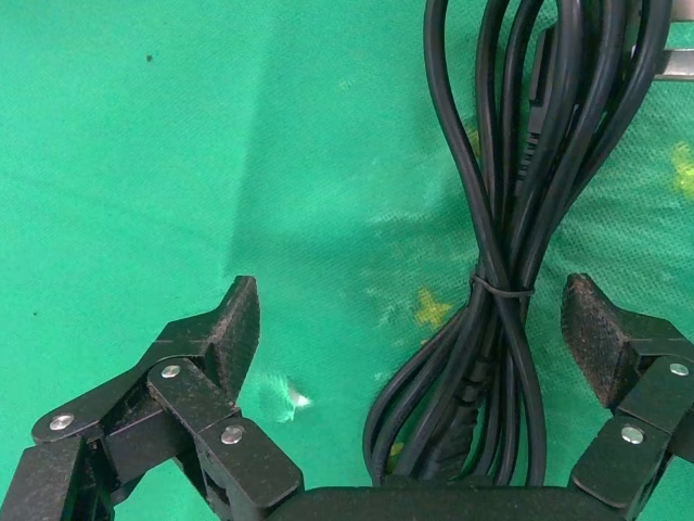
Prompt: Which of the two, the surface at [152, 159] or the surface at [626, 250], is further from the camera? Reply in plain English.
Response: Of the surface at [152, 159] and the surface at [626, 250], the more distant from the viewpoint is the surface at [152, 159].

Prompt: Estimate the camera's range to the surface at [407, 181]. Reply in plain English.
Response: The estimated depth of the surface at [407, 181] from the camera is 16.1 cm.

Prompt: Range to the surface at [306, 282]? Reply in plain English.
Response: The surface at [306, 282] lies at roughly 17.9 cm from the camera.

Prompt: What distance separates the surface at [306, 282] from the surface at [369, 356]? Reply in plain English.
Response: The straight-line distance between the surface at [306, 282] and the surface at [369, 356] is 3.7 cm.

